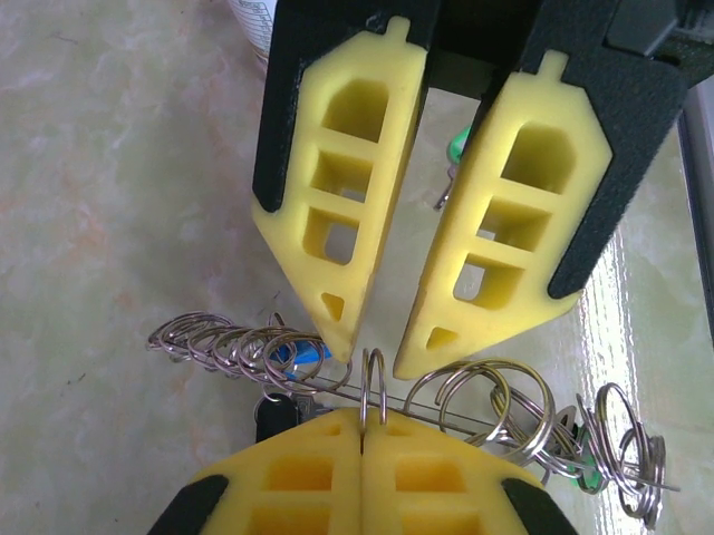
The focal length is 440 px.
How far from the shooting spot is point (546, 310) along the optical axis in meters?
0.080

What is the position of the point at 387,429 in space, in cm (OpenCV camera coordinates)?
(0.6, 3.0, 8.1)

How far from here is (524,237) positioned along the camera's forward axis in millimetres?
82

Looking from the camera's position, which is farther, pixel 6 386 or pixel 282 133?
pixel 6 386

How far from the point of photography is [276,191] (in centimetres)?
8.1

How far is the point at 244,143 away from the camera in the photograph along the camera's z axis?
0.903ft

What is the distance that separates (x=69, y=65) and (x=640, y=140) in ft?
1.230

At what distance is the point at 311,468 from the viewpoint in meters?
0.072

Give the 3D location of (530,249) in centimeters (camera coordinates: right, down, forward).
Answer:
(3.1, -0.3, 7.8)

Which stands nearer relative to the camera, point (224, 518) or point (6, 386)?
point (224, 518)

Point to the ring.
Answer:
(374,385)

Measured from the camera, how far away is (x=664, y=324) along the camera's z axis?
21.2 centimetres

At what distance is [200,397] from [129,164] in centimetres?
15.8

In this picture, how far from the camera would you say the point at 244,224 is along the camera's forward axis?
0.260m

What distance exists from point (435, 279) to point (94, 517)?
0.247 meters

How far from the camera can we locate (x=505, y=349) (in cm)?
22.0

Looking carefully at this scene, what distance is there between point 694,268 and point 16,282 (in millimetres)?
387

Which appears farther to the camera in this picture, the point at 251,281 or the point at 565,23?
the point at 251,281
